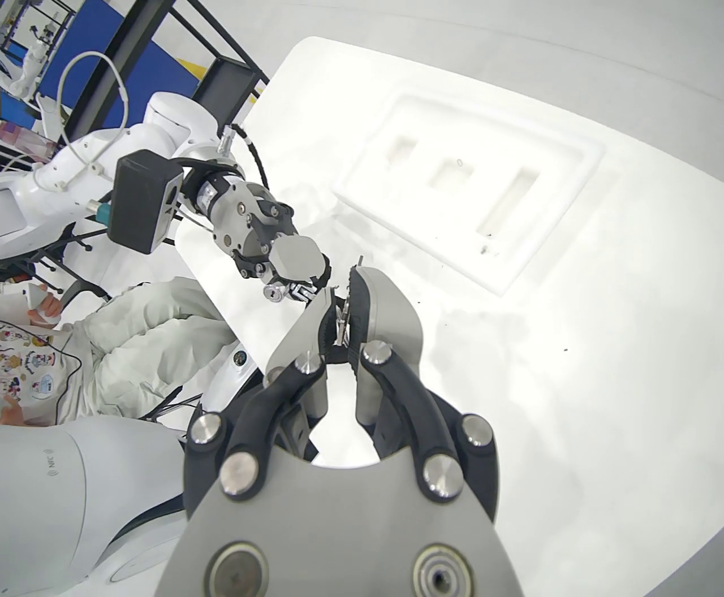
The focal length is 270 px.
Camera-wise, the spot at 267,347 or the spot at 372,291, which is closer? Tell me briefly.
I'd say the spot at 372,291.
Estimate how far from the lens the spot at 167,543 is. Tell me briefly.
0.425 m.
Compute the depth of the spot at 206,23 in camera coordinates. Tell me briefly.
Looks like 1.696 m.
